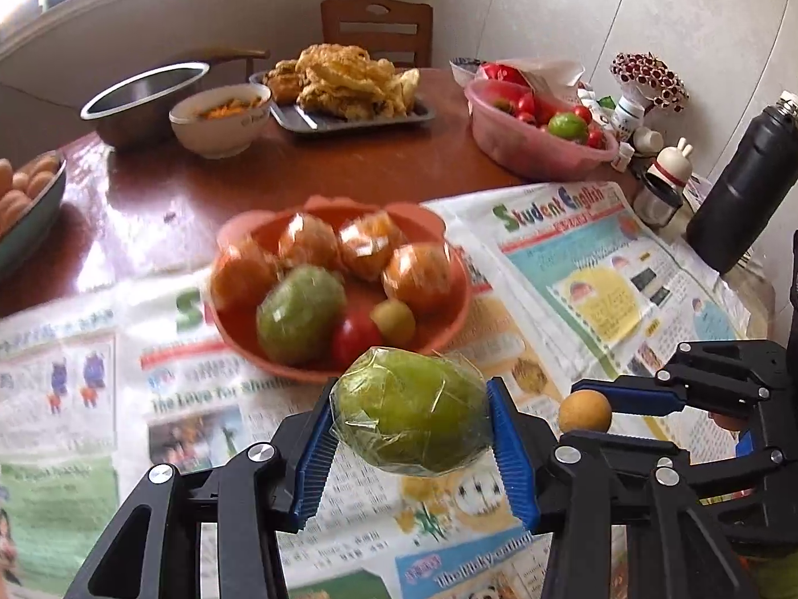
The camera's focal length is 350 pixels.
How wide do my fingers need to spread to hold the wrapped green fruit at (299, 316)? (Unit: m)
About 0.040 meters, judging by the image.
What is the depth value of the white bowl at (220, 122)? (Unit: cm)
That's 26.0 centimeters.
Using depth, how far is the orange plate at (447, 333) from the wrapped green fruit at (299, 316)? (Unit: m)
Looks like 0.081 meters.
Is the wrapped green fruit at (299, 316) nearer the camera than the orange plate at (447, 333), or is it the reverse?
It's the wrapped green fruit.
